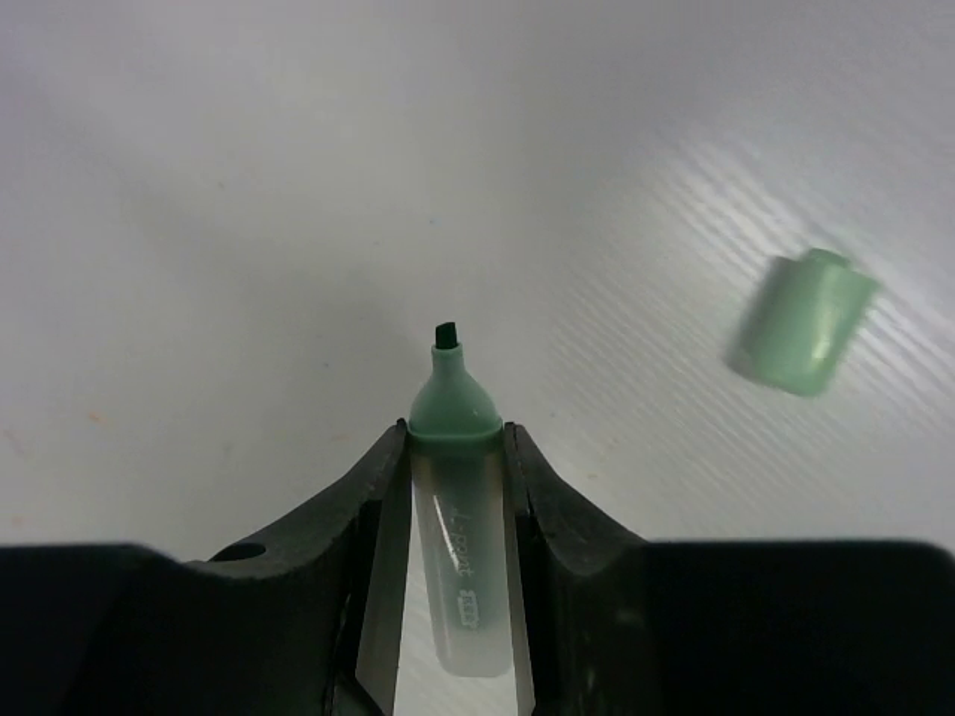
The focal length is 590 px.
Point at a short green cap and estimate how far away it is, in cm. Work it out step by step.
Position in the image: (813, 299)
Opposite edges: (771, 385), (837, 253)
Span in the image = √((837 − 771)² + (385 − 253)²) = 148 px
Physical span ≈ 4.6 cm
Depth = focal length × physical span ÷ span in the image = 590 × 4.6 ÷ 148 = 18.3 cm
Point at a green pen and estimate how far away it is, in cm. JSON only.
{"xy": [455, 425], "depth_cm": 14.5}
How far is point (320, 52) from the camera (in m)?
0.194
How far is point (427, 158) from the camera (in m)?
0.196
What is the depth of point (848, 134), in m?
0.178
